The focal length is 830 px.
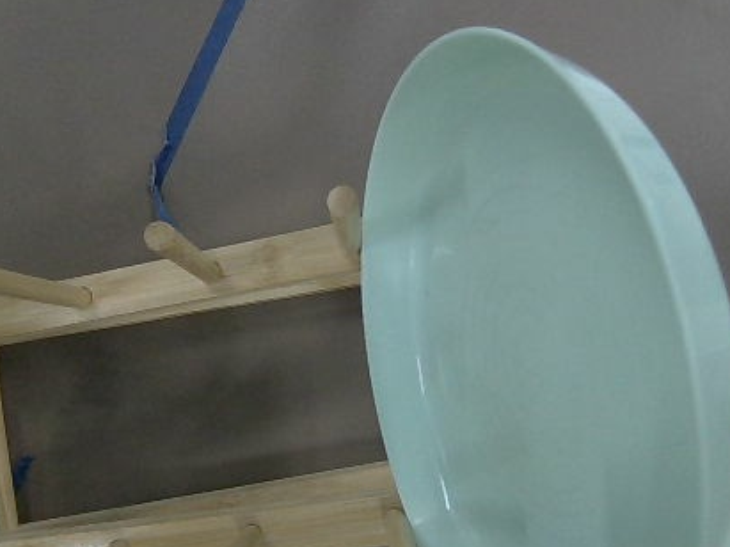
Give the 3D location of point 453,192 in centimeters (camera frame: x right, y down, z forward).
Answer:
(2.9, -2.6, 26.9)

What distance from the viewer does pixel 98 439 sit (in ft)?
1.283

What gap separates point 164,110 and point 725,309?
1.039 ft

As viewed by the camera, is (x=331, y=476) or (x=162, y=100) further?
(x=162, y=100)

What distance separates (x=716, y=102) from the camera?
40.7cm

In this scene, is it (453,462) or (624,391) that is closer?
(624,391)

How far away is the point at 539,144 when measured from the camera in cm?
22.2

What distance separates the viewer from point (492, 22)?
1.349 ft

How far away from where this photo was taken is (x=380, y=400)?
0.310m

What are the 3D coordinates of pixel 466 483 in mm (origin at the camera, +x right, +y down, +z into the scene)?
(36, 74, 286)

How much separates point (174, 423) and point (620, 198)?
26.1cm

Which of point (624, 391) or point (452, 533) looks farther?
point (452, 533)

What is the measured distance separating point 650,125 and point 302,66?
0.174m

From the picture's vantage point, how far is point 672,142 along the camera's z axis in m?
0.405

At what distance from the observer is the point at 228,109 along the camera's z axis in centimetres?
40.7

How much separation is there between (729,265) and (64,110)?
1.086ft

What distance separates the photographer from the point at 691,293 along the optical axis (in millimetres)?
146

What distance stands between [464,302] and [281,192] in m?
0.153

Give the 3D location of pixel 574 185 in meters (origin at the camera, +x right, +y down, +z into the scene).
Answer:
(0.055, -0.023, 0.214)

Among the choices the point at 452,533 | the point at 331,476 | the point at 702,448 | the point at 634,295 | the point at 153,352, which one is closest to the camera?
the point at 702,448

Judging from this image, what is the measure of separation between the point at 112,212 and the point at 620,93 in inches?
10.00

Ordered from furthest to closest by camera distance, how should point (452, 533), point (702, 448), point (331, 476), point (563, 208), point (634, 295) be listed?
point (331, 476) → point (452, 533) → point (563, 208) → point (634, 295) → point (702, 448)

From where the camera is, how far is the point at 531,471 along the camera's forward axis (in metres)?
0.252
